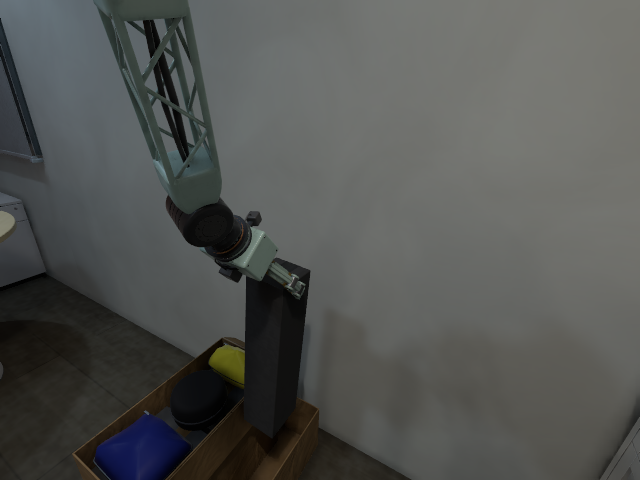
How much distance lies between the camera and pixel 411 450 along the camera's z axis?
1.102 meters

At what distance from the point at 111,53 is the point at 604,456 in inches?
79.42

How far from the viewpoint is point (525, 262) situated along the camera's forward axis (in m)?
0.726

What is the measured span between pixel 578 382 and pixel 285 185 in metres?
0.934

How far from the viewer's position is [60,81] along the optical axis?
4.705 ft

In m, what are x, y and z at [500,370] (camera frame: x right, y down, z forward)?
(0.489, 0.353, 0.842)

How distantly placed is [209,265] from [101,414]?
2.617ft

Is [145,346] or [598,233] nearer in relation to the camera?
[598,233]

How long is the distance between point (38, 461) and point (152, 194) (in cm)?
109.4

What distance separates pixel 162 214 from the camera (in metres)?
1.380

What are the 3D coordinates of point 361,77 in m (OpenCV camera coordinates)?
(0.103, -0.403, 0.772)

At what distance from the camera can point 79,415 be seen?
1335mm

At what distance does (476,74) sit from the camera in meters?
0.655

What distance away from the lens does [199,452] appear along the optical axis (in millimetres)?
829

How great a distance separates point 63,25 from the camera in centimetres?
128.8

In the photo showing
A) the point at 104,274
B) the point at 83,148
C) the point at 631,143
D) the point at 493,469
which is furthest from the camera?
the point at 104,274

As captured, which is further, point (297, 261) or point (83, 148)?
point (83, 148)

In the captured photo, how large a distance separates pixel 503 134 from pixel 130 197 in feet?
4.955

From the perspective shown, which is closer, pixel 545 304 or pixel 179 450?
pixel 545 304

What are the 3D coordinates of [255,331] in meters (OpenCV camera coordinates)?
(-0.168, 0.239, 0.812)

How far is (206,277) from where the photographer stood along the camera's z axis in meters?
1.371

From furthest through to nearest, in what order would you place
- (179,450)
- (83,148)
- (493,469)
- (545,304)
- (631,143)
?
(83,148) → (493,469) → (179,450) → (545,304) → (631,143)

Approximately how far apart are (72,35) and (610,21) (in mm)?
1755
